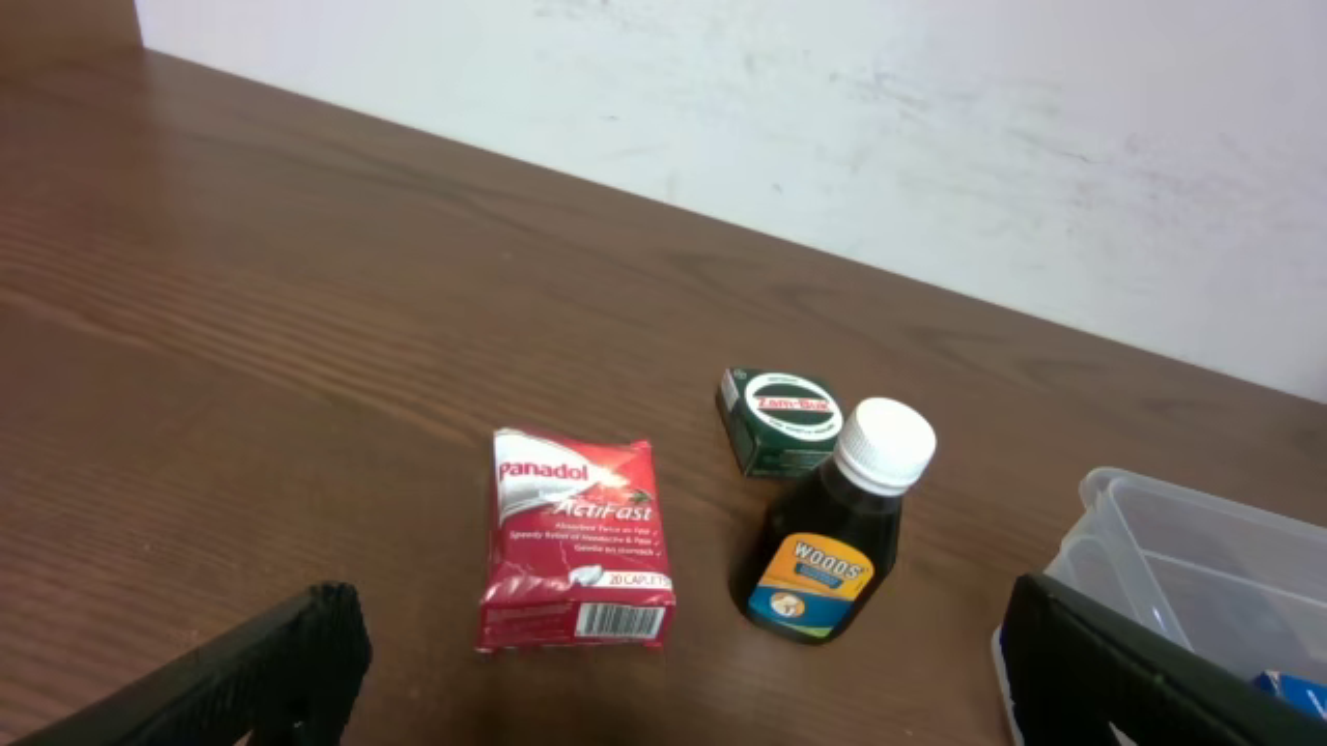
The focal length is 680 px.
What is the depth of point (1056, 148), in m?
0.54
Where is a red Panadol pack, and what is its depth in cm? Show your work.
Position in the image: (575, 543)
Edges: (573, 644), (590, 444)
Size in the image = sqrt((590 - 573)^2 + (644 - 444)^2) = 201 px
Real size: about 8.1 cm
Depth = focal length * real size / size in the image = 680 * 8.1 / 201 = 27.4 cm
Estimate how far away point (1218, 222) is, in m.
0.55
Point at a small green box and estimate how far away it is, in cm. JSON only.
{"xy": [778, 419], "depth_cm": 35.6}
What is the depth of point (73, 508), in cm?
25.0
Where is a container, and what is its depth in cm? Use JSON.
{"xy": [1224, 550], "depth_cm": 26.0}
